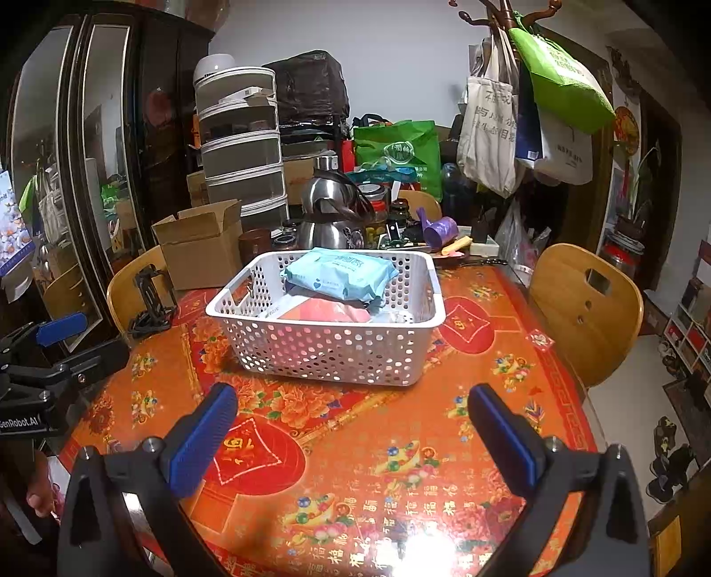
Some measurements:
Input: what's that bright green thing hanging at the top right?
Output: it's a green bag hanging from a coat rack.
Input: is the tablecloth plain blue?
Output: no, it's a red and orange tablecloth with flowers and chinese characters on it.
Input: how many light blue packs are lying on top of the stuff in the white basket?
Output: there's one light blue pack on top.
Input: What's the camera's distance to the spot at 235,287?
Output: About 0.390m.
